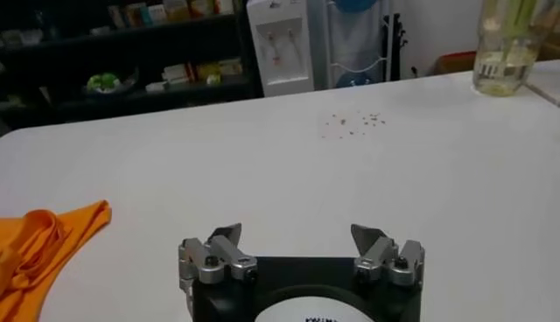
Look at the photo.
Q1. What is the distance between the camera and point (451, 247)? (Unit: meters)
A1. 0.302 m

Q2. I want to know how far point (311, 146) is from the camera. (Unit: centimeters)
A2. 48.8 cm

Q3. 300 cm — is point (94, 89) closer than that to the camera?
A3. Yep

